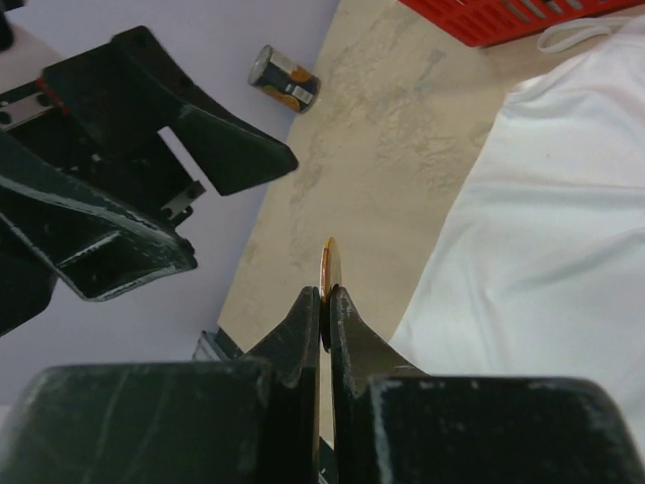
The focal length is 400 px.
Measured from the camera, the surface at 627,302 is 0.239 m away.
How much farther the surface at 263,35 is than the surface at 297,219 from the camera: 0.121 m.
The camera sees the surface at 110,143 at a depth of 0.209 m.
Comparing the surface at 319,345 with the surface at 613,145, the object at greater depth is the surface at 613,145.
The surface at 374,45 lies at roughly 0.616 m from the camera.
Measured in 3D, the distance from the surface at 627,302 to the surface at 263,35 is 0.732 m.
